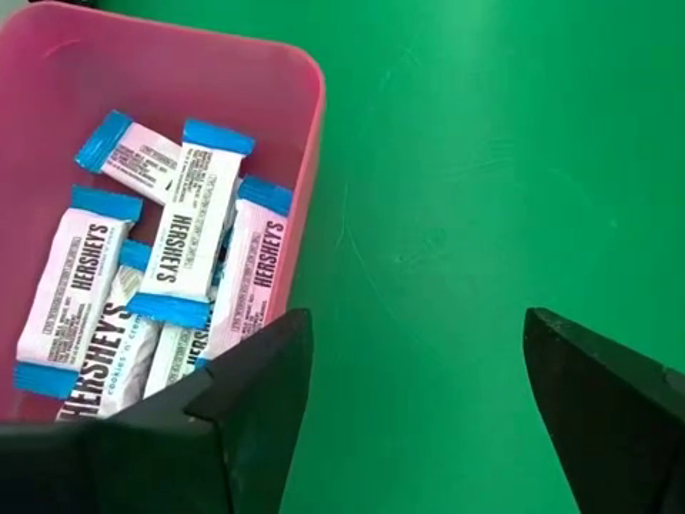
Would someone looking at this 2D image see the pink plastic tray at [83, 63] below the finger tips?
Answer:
No.
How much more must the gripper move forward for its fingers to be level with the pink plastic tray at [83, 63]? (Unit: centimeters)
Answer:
Approx. 11.9 centimeters.
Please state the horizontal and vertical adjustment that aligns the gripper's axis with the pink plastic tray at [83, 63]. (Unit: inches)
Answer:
Shift 5.4 inches left and 2.5 inches up.
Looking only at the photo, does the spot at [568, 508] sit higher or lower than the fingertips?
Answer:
In the photo, the spot at [568, 508] appears lower than the fingertips.
